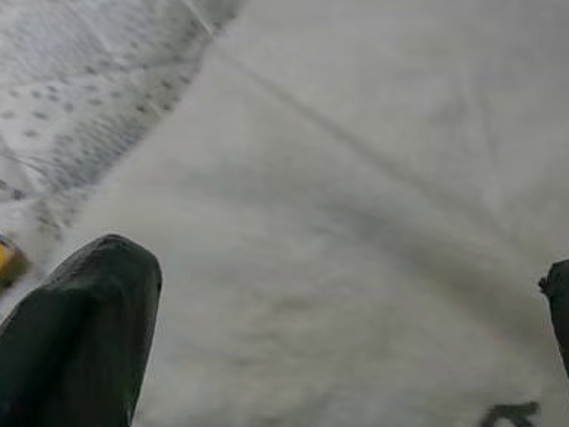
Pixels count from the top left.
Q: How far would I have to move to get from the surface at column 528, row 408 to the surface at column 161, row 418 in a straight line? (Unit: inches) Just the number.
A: 3.9
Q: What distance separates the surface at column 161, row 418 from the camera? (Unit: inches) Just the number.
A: 6.6
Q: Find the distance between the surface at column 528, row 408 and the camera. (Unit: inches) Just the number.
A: 5.8
